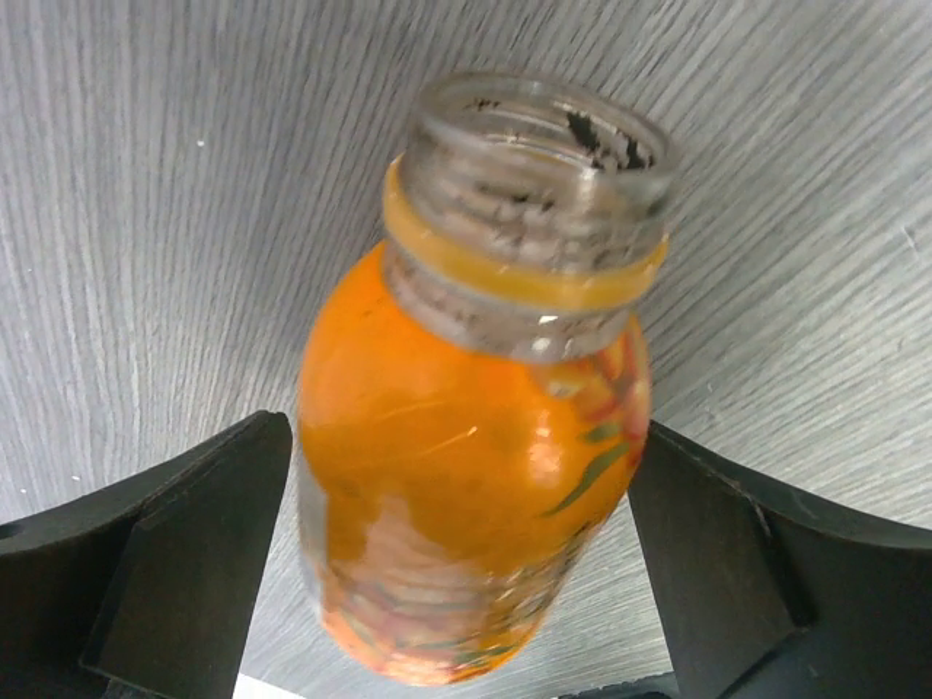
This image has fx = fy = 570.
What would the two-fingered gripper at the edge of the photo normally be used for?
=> It is used for grasping and holding objects.
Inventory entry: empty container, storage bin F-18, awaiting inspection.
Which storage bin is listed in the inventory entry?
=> The entry lists storage bin F-18.
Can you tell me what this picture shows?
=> An open-topped container with an orange body and a clear neck sits between two dark gripper fingers on a grey, wood-grained surface.
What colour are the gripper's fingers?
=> Black or very dark grey.
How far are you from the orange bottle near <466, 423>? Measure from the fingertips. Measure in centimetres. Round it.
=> 6
